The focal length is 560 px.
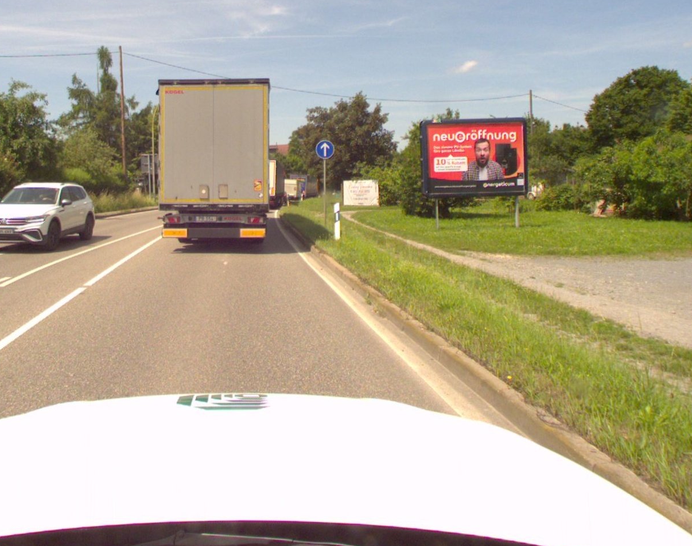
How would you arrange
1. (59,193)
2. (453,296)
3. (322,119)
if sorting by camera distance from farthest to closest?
(322,119) → (59,193) → (453,296)

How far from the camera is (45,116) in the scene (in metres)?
22.0

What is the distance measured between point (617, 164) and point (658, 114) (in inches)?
1656

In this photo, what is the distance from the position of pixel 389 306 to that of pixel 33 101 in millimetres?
22205

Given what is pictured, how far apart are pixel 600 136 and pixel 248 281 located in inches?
2390

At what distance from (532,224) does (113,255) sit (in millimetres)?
16468

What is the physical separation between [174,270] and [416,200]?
746 inches

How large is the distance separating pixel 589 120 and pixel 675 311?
61.9 meters

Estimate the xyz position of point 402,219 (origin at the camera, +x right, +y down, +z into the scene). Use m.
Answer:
(2.37, -2.56, 27.39)

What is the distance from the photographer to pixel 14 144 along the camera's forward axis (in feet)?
67.9

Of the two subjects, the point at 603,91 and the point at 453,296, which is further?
the point at 603,91

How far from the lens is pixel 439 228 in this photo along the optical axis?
2193 cm

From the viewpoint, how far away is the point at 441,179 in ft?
70.9

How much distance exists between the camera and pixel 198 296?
7.66 m

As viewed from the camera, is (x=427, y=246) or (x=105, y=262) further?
(x=427, y=246)

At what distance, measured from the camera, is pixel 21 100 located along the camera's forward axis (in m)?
21.5

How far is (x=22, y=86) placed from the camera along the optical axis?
2231 cm

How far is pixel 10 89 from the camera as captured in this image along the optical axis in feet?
73.4

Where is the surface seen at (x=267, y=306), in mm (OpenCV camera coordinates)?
(-1051, 425, 7214)

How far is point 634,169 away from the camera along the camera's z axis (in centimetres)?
2415

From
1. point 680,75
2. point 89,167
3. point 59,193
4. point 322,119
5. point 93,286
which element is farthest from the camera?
point 680,75

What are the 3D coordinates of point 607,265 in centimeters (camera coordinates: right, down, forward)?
(577, -31, 1479)

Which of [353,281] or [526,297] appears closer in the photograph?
[353,281]
